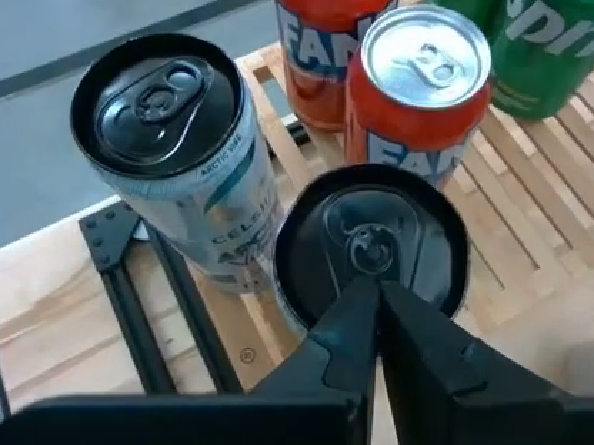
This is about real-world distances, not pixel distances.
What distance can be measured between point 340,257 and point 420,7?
0.133m

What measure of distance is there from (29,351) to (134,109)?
39.6 centimetres

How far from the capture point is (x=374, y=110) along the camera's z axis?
0.191 metres

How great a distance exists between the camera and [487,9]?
0.968ft

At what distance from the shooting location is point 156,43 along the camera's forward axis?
6.15 inches

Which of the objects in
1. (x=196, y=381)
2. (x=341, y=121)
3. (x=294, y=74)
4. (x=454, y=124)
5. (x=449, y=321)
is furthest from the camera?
(x=196, y=381)

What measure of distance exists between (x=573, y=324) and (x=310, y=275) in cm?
40.0

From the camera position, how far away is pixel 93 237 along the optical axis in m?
0.461

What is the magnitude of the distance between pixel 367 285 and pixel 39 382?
442 mm

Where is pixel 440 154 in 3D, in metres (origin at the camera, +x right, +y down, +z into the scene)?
(0.064, -0.030, 0.201)

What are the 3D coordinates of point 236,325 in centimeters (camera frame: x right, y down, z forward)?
(-3.5, 6.0, 27.5)

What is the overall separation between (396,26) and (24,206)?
156.1cm

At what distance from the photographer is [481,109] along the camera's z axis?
19.0cm

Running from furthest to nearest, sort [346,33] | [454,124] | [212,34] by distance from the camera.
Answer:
[212,34], [346,33], [454,124]

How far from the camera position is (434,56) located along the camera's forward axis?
7.40 inches

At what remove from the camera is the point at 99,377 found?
0.437 m

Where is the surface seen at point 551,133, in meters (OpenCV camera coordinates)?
(0.177, -0.062, 0.305)

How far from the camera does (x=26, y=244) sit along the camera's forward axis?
49.1cm

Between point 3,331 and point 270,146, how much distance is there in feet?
1.085

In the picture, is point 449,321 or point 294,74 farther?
point 294,74

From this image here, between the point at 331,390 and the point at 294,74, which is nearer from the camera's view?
the point at 331,390

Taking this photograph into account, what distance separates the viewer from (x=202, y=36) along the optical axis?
66.24 inches
